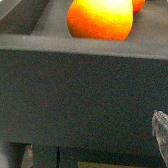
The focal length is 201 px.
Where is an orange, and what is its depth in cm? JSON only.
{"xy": [99, 9], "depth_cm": 23.7}
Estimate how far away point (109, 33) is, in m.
0.25
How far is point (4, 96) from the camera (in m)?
0.17
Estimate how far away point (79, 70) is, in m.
0.15
